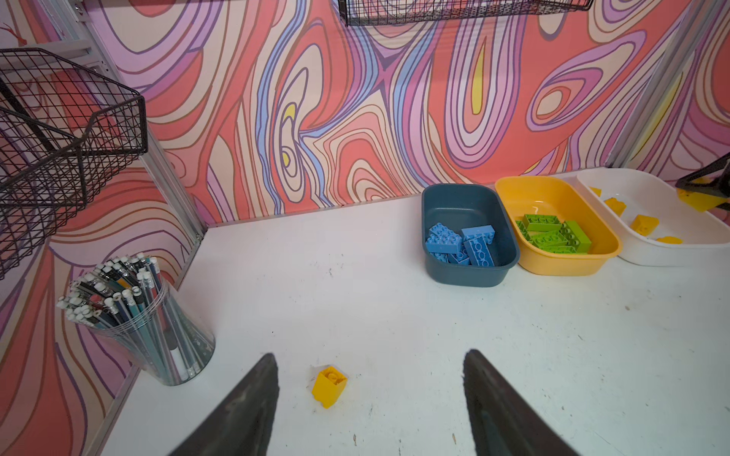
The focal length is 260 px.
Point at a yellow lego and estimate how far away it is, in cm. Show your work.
Location: (330, 383)
Endpoints: (317, 378), (339, 395)
Size in pixels = √((339 − 317)² + (395 − 378)²) = 28 px
Real size ≈ 3.7 cm
Depth = focal length × real size / size in pixels = 260 × 3.7 / 28 = 34.4 cm
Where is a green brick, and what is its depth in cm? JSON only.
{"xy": [536, 222], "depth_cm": 54.9}
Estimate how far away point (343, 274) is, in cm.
51.4
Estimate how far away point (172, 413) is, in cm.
35.5
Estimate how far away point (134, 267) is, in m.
0.324
